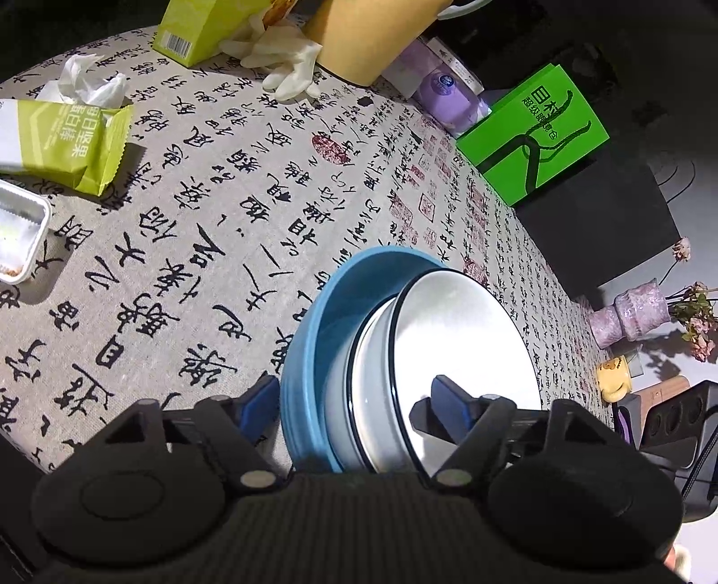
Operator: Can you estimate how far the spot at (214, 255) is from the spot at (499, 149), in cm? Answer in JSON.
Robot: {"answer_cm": 58.5}
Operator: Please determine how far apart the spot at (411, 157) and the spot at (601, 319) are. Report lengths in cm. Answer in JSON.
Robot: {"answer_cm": 74.3}
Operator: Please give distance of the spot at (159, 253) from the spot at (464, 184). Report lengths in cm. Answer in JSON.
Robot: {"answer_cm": 47.3}
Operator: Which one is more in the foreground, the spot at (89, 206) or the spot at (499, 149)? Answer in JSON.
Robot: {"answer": "spot at (89, 206)"}
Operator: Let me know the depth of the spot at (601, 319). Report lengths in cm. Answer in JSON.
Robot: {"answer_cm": 75.8}
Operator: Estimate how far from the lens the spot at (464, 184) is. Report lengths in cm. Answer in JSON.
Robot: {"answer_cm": 50.3}
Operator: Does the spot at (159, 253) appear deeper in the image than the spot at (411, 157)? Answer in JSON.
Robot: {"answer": false}
